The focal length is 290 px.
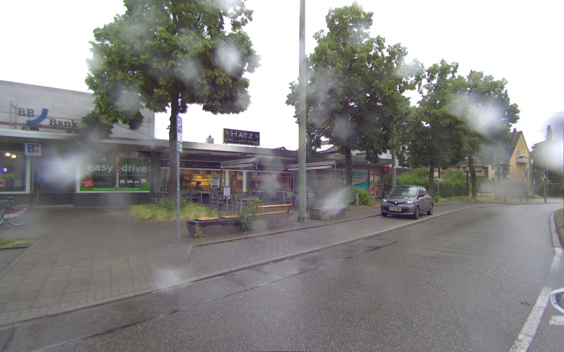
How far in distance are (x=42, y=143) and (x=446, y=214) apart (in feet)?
70.9

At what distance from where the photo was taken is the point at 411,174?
112 feet

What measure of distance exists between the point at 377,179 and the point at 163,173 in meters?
20.5

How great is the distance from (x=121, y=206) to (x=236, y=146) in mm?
7818

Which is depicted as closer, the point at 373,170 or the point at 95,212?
the point at 95,212

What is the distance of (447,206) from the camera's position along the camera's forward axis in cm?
1882

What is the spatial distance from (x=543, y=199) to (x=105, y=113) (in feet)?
47.6

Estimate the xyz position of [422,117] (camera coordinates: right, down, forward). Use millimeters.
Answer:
(10882, -4551, 22670)

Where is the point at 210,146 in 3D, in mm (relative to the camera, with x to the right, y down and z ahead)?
(-4847, -2023, 19048)

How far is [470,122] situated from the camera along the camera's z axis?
2315cm

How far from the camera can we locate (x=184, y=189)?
1940 centimetres

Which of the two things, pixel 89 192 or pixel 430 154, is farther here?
pixel 430 154

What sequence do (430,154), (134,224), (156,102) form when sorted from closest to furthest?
(134,224)
(156,102)
(430,154)

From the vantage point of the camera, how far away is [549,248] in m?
7.46

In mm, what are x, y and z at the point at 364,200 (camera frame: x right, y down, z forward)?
(5455, 1429, 19558)

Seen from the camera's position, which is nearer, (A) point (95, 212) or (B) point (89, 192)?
(A) point (95, 212)

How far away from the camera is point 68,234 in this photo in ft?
26.3

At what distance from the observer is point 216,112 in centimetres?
1659

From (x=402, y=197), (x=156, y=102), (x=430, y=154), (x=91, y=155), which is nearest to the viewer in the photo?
(x=156, y=102)

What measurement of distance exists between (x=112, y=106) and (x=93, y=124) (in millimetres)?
2359

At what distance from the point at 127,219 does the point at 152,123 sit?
908 cm

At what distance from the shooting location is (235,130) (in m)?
20.4

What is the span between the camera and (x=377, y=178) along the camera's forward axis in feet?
98.5
